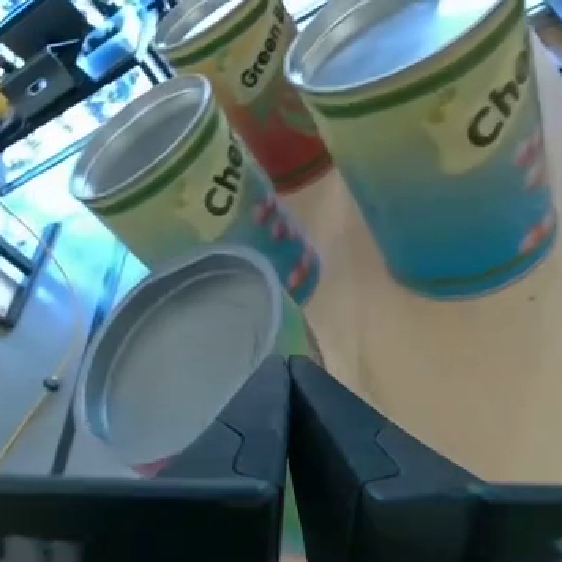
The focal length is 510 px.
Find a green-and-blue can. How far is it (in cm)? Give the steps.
Pixel: (438, 144)
Edge pixels: (334, 156), (542, 129)
Span in the image = √((542 - 334)² + (156 - 129)²) = 210 px
Actual span ≈ 6.2 cm
Distance from the camera = focal length · actual span / span in the image = 510 · 6.2 / 210 = 15.1 cm
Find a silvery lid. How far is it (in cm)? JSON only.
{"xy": [187, 338], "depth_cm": 14.9}
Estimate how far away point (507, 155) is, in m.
0.149
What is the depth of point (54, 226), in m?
3.115
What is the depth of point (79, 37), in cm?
168.1
